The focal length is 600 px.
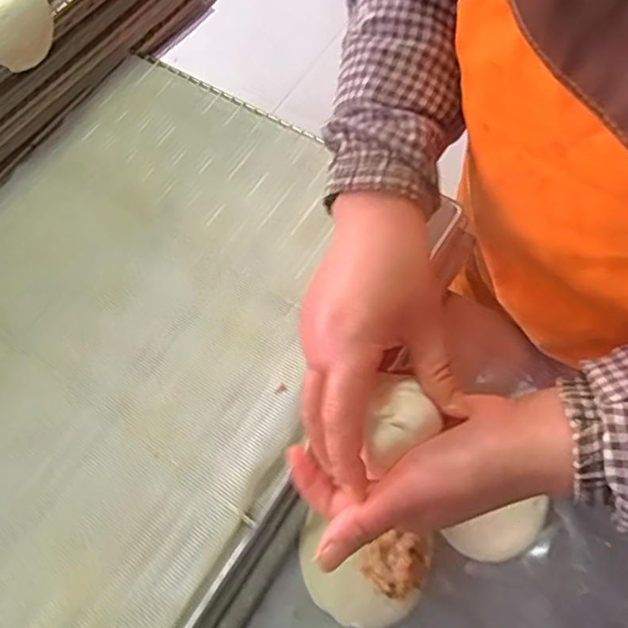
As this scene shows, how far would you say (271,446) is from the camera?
17.46 inches

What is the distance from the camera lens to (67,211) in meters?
0.540

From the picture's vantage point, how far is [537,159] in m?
0.262

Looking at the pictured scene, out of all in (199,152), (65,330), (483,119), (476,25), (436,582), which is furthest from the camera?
(199,152)

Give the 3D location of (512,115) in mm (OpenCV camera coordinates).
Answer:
(89, -90, 262)

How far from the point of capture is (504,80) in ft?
0.826

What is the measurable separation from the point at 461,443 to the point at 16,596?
1.060 ft

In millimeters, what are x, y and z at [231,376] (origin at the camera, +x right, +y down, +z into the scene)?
(-63, 47, 470)

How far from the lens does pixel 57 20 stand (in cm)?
53.7

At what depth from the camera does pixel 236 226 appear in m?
0.520

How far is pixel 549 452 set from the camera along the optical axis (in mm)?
282

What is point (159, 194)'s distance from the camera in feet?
1.776

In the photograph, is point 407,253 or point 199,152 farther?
point 199,152

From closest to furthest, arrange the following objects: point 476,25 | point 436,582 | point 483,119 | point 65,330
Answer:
point 476,25 < point 483,119 < point 436,582 < point 65,330

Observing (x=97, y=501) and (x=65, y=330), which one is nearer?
(x=97, y=501)

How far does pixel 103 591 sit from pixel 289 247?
0.280 meters

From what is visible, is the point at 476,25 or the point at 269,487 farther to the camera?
the point at 269,487

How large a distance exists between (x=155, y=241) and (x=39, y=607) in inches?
11.05

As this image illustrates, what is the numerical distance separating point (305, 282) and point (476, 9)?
275 mm

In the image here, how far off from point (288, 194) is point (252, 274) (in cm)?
8.2

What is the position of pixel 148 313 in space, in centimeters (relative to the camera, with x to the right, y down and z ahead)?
(-13.7, -0.2, 50.4)

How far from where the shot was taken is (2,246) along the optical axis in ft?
1.741

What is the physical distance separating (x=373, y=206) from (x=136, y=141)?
0.334 metres
